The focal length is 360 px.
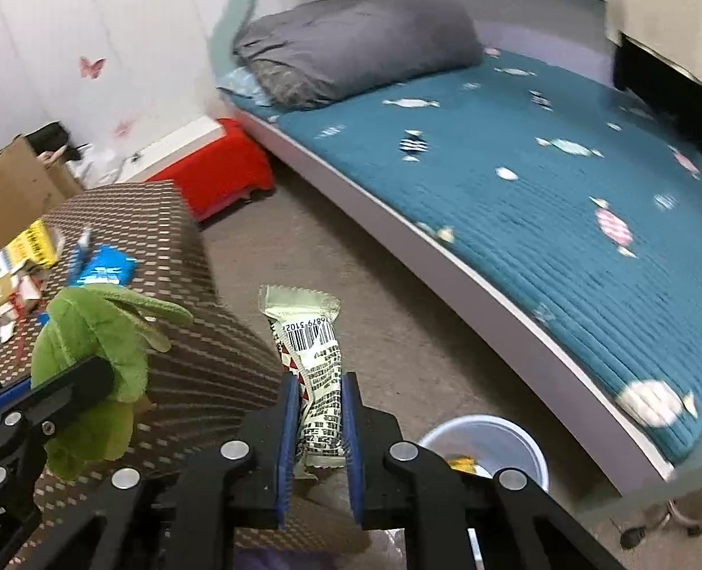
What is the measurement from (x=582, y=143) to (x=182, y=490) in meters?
1.03

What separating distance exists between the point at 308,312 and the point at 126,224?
279 millimetres

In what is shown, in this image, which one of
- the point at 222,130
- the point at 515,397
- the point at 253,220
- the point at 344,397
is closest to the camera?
the point at 344,397

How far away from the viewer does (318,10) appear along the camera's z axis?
1.20 meters

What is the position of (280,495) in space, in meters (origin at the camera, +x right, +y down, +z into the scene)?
(-0.014, 0.046, 0.067)

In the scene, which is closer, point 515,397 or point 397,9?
point 515,397

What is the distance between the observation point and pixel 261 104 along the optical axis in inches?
47.95

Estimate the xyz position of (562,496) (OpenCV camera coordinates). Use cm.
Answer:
(50.7, 48.3, 61.5)

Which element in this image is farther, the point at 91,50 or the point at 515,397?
the point at 91,50

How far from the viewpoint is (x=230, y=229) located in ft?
4.71

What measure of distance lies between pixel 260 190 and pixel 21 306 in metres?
1.45

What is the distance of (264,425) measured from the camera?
0.09 metres

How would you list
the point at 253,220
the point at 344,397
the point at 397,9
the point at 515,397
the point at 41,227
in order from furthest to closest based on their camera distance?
1. the point at 253,220
2. the point at 397,9
3. the point at 515,397
4. the point at 41,227
5. the point at 344,397

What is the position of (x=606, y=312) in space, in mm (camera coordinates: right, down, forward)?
(384, 37, 432)

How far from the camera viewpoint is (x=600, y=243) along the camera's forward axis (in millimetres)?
521

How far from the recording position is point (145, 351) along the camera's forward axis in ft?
0.42

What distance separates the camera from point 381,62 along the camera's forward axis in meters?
1.05

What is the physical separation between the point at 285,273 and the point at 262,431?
1.15 m

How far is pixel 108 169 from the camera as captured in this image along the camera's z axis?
3.827 ft

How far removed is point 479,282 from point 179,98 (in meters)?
1.52

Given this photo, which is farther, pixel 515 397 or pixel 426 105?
pixel 426 105

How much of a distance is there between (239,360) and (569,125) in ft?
3.39

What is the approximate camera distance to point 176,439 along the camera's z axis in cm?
19.4
